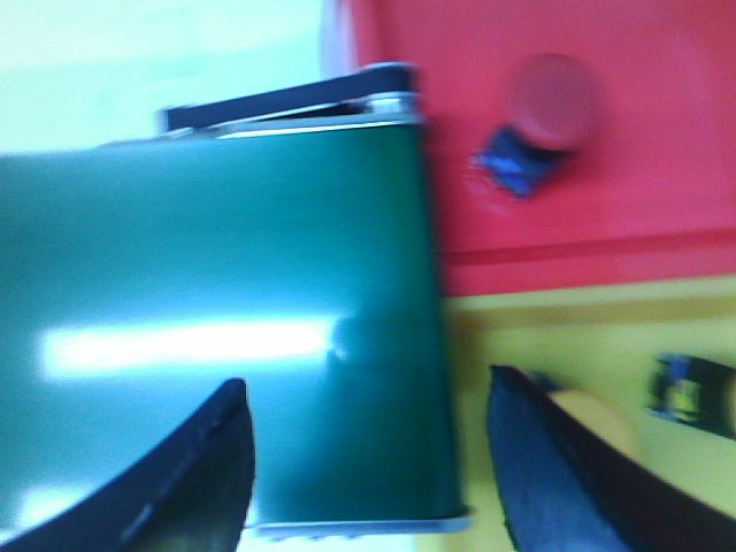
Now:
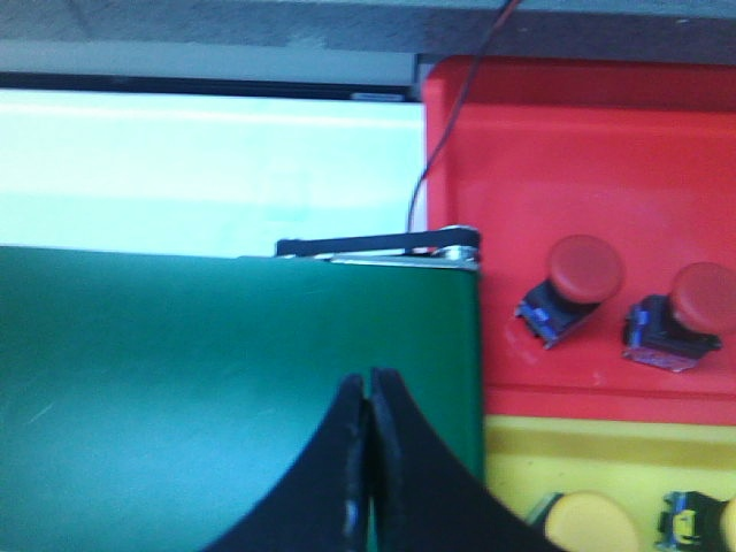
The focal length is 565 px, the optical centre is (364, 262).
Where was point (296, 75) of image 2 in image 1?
out of view
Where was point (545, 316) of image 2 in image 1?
[514, 167]
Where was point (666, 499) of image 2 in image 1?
[661, 359]
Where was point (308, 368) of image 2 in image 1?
[225, 280]
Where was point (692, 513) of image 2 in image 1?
[694, 386]
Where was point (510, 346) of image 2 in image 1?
[480, 205]
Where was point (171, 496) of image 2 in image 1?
[84, 448]
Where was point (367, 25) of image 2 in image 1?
out of view
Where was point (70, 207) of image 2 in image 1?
out of view
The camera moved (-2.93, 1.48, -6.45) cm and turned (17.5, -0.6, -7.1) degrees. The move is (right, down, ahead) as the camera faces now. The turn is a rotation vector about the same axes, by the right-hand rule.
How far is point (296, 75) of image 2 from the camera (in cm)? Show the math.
Same point in image 1: out of view, so can't triangulate
Depth ≈ 42.7 cm
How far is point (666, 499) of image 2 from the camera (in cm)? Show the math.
Same point in image 1: (661, 359)
Lens distortion: small
With the camera's turn undone = (661, 359) rotated by (-17.5, 0.6, 7.1) degrees = (677, 597)
Shift in y = 597 − 499 = 98 px
Pixels from centre = 597 − 262 = 335 px
Depth = (focal length × move down − pixels from centre × move ahead) ÷ shift = (565 × 1.48 − 335 × (-6.45)) ÷ 98 = (836.2 − (-2160.75)) ÷ 98 = 2996.95 ÷ 98 = 30.6 cm
